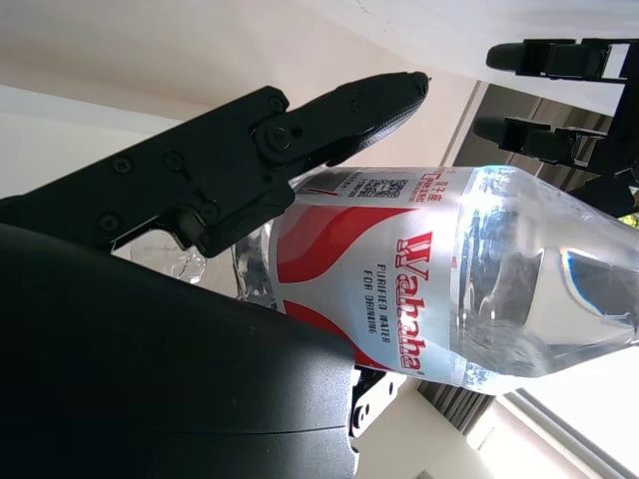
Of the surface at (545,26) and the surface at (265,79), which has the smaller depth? surface at (545,26)
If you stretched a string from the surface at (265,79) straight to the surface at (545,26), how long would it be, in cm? 43.0
